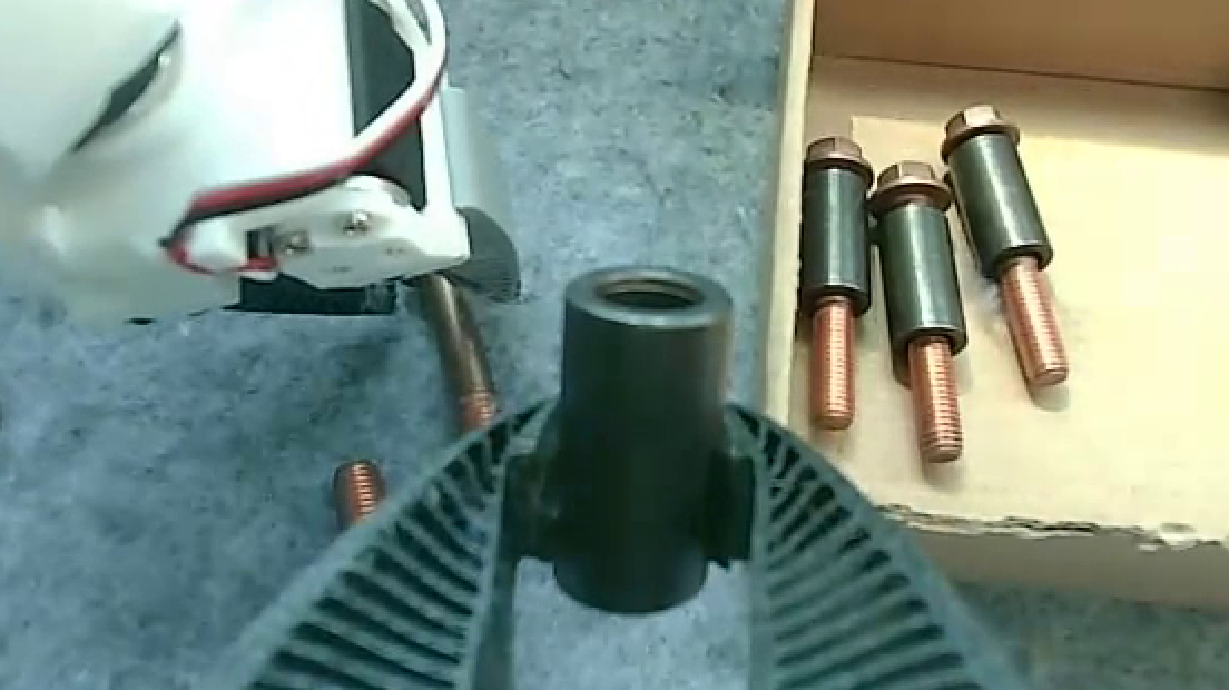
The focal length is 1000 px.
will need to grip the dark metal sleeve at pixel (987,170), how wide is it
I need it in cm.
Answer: 1.7 cm
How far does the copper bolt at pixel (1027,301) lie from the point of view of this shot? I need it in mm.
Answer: 240 mm
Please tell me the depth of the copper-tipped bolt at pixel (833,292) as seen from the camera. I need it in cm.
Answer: 23.5 cm
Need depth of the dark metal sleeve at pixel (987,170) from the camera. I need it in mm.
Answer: 254 mm
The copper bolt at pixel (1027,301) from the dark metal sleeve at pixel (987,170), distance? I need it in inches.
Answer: 1.4 in
